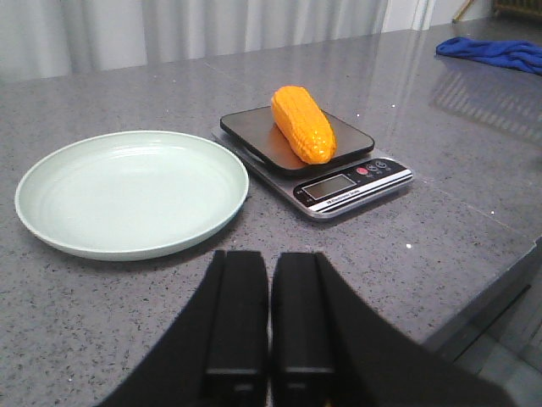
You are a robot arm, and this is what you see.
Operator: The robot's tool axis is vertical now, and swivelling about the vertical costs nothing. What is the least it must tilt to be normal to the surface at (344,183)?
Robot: 2 degrees.
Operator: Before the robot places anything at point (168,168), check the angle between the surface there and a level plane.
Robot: 4 degrees.
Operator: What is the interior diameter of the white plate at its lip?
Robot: 192 mm.
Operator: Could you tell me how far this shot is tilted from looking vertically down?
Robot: 55 degrees.
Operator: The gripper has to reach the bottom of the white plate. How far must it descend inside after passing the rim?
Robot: 22 mm.
